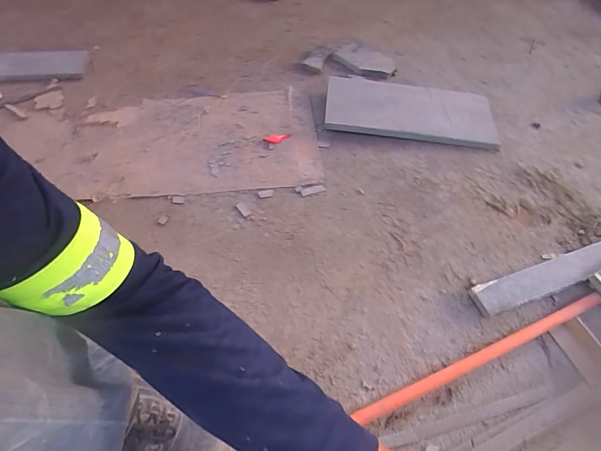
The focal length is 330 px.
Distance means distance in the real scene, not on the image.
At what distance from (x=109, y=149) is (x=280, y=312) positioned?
0.585 meters

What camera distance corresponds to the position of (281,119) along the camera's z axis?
2.928 ft

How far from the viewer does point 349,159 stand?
32.63 inches

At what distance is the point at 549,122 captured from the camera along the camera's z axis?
35.89 inches

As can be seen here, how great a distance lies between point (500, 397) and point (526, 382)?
0.199 ft

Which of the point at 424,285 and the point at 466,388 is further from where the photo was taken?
the point at 424,285

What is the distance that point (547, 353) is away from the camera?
596 mm

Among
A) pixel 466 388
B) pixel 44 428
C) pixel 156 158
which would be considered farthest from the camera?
pixel 156 158

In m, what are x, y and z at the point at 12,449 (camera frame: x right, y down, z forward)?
(-0.166, 0.129, 0.192)

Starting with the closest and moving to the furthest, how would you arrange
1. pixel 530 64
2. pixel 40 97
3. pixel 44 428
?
1. pixel 44 428
2. pixel 40 97
3. pixel 530 64

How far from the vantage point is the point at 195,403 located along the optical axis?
0.281 m

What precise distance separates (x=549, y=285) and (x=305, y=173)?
0.538 meters

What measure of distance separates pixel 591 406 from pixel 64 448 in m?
0.736

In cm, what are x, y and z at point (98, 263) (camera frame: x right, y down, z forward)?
(-14.2, 2.7, 23.4)

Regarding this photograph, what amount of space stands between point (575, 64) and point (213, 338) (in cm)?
130.9

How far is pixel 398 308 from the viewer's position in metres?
0.626

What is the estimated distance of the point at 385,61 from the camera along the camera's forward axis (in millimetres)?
1001

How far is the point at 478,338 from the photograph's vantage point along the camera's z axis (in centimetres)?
60.4

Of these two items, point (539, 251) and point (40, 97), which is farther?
point (40, 97)

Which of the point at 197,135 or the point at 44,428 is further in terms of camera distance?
the point at 197,135

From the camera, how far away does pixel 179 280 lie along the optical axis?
0.292 m

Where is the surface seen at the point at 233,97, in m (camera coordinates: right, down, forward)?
(-0.186, -0.355, 0.927)

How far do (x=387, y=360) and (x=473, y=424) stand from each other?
15.5 cm
